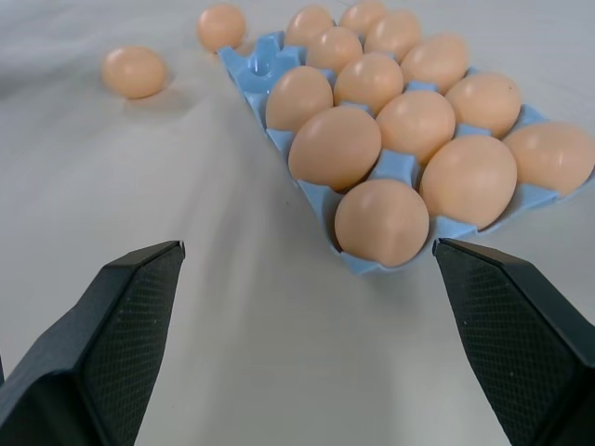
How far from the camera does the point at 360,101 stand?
0.723 ft

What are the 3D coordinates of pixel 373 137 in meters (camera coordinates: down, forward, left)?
(-0.042, 0.185, -0.041)

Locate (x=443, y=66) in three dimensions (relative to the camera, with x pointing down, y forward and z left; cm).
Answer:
(-9.8, 23.2, -9.7)

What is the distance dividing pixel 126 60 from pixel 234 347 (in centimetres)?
24.6

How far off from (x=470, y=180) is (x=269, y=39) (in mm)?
217

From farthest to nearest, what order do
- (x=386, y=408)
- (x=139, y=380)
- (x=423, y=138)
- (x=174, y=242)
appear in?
(x=423, y=138), (x=386, y=408), (x=174, y=242), (x=139, y=380)

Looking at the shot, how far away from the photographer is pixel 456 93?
0.692ft

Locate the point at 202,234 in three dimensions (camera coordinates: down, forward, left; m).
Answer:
(0.008, 0.207, 0.050)

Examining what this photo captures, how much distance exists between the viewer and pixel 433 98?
193 mm

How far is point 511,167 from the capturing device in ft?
0.540

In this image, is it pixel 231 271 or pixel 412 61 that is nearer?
pixel 231 271

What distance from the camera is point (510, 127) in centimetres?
20.3

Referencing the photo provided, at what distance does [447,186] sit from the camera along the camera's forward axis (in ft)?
0.549

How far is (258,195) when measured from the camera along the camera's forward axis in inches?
8.82

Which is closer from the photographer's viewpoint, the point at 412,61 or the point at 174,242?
the point at 174,242

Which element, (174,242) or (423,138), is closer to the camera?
(174,242)

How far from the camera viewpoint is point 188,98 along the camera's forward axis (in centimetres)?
30.8

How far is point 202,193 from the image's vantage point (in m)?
0.229

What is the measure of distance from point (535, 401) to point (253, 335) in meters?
0.118

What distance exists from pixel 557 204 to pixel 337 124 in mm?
132

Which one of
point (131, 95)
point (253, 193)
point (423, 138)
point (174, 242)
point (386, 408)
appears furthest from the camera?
point (131, 95)

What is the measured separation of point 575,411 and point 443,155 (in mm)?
139

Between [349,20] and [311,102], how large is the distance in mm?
128
